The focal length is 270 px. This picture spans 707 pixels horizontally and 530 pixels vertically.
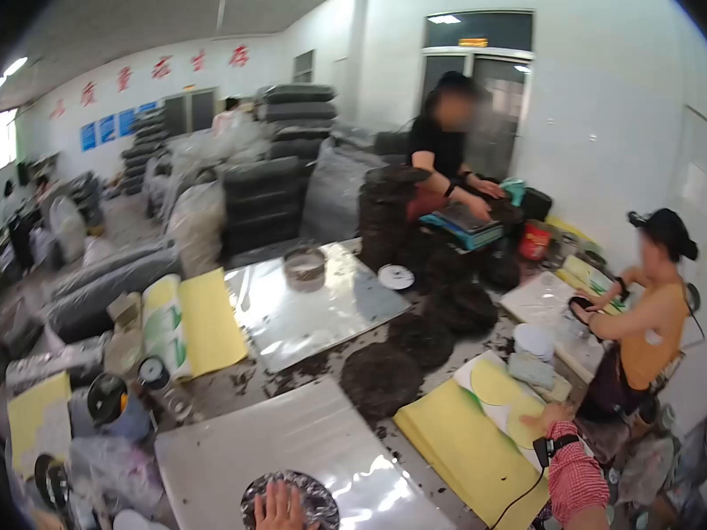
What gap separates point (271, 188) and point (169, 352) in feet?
6.726

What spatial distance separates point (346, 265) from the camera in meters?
1.082

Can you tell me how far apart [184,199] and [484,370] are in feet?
7.282

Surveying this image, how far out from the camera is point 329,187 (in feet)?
7.319

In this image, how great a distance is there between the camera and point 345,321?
2.751 feet

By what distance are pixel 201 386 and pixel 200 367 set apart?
59mm

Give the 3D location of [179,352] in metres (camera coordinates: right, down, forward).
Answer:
(-0.507, 0.245, 0.641)

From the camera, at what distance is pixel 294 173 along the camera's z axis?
2.407 m

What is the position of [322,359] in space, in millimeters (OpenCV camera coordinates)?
(-89, 262, 723)

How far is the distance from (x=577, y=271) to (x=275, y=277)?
151.3cm

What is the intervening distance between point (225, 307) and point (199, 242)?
3.751ft

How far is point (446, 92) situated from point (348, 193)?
3.594 feet

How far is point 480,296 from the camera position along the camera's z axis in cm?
87.7

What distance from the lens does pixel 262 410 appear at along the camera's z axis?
550mm

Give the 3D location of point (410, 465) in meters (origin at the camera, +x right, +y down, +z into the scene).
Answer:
(0.125, 0.449, 0.482)

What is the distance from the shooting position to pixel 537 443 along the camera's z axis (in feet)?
1.235

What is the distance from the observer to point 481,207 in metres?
1.071

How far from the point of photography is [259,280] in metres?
0.982
